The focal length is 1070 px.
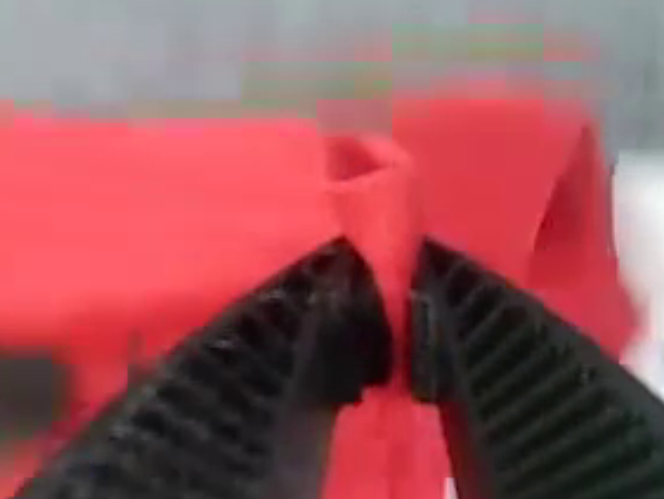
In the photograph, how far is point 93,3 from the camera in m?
0.262

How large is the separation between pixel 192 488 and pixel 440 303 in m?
0.040

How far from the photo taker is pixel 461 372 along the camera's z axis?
0.111 meters

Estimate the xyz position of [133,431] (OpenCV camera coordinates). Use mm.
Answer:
(-18, 16, 102)

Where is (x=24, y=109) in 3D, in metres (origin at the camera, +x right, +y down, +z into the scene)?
(-0.071, -0.033, 0.259)

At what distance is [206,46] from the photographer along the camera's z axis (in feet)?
0.853

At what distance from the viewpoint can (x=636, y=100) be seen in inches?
10.09

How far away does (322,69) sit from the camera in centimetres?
25.9

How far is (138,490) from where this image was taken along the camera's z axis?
3.76 inches

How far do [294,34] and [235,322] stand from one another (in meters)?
0.153

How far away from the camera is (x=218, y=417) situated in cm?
10.4

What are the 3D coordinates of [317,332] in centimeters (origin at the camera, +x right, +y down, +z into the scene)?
(-0.1, 0.9, 11.6)

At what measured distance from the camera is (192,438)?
0.333 ft

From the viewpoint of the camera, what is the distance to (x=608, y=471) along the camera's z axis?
94mm
